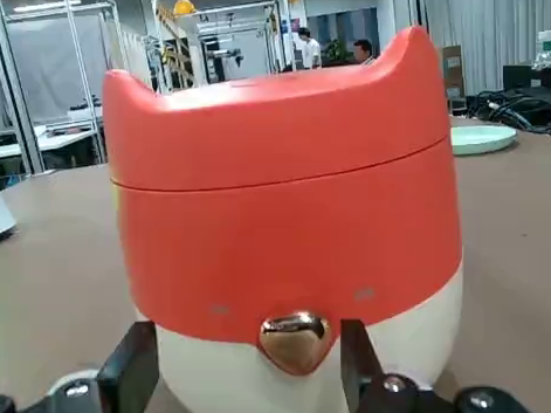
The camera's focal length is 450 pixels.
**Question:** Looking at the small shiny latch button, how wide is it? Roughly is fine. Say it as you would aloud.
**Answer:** twenty-seven millimetres

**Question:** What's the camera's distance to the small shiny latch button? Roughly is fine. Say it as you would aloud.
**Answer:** one hundred sixty-five millimetres

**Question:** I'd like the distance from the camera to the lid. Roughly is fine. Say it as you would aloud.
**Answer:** one hundred fifty-five millimetres

